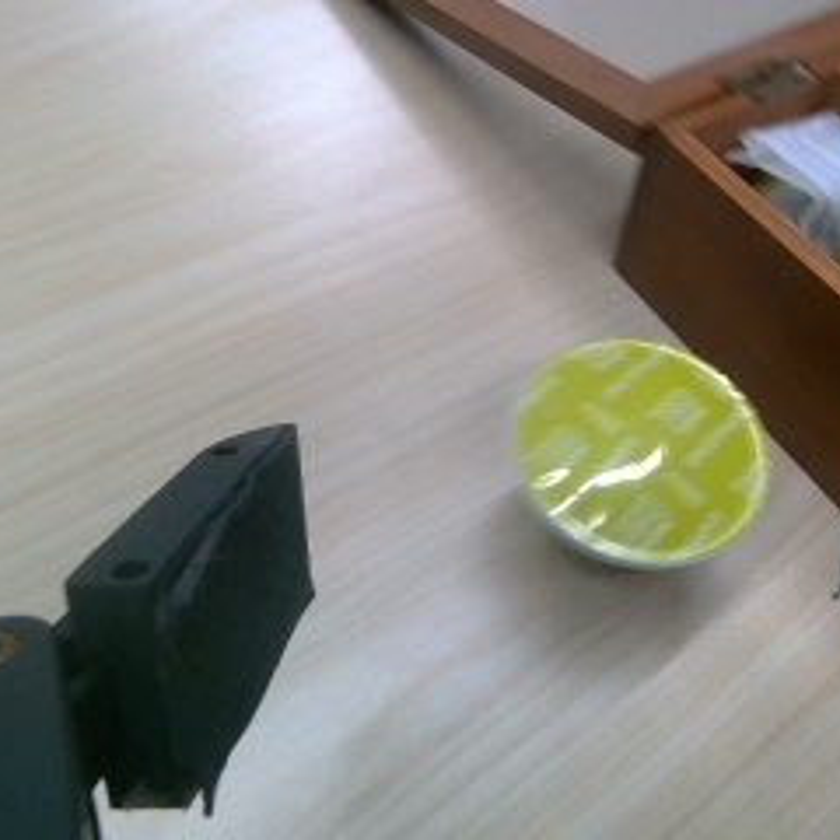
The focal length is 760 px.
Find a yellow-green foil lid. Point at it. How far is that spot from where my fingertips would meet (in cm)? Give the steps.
Where the fingertips would meet: pixel (569, 470), depth ≈ 11.4 cm
Yellow-green foil lid: pixel (642, 439), depth ≈ 16.0 cm
Ahead = object depth - fingertip depth = 16.0 - 11.4 = 4.6 cm
Right of the fingertips ≈ 1.9 cm
Down from the fingertips ≈ -0.4 cm
Straight-line distance = √(ahead² + right² + down²) = √(4.6² + 1.9² + (-0.4)²) = 5.0 cm
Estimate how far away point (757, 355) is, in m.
0.191
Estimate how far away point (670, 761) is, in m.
0.158
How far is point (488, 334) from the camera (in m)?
0.212
